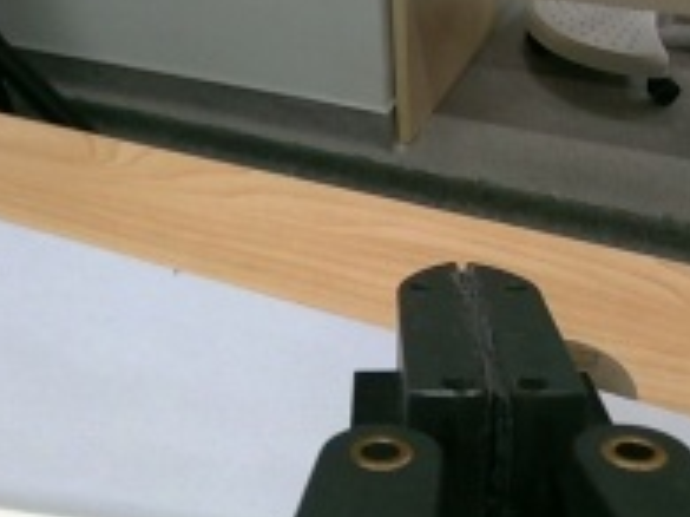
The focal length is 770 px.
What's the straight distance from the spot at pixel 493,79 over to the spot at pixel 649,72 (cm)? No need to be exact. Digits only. 33
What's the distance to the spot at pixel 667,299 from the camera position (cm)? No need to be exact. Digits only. 30
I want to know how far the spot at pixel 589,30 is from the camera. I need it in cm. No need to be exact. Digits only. 162
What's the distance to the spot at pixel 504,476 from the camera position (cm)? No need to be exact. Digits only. 8
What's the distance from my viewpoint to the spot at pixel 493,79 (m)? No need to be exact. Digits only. 1.70
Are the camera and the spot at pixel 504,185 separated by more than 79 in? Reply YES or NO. NO.
